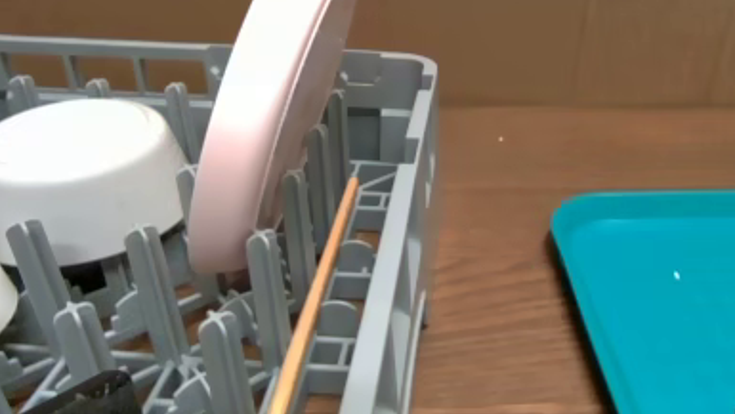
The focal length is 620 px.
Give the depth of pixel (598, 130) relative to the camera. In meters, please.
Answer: Roughly 0.557m.
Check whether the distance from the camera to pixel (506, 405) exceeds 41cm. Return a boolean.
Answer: False
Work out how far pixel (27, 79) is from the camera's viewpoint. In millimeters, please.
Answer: About 480mm from the camera.
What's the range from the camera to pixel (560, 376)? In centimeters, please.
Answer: Somewhere near 31.5cm.
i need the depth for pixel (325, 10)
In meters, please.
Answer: Pixel (325, 10) sits about 0.246m away.
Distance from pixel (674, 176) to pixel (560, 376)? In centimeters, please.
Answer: Straight line: 25.1cm.
